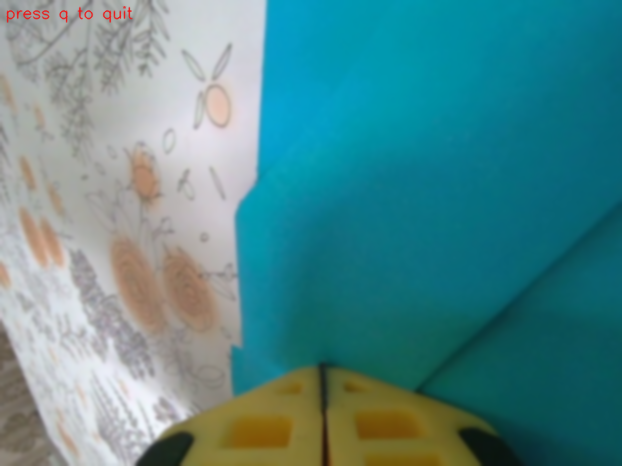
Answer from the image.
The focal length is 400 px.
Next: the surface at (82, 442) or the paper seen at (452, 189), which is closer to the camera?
paper seen at (452, 189)
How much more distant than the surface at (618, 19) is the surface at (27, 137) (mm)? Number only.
159
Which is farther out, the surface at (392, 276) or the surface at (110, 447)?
surface at (110, 447)
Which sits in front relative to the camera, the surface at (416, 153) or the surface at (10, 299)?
surface at (416, 153)
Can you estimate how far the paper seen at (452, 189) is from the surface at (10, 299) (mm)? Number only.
488
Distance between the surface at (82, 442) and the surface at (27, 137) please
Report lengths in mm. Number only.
325
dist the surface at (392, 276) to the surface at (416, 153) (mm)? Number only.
23
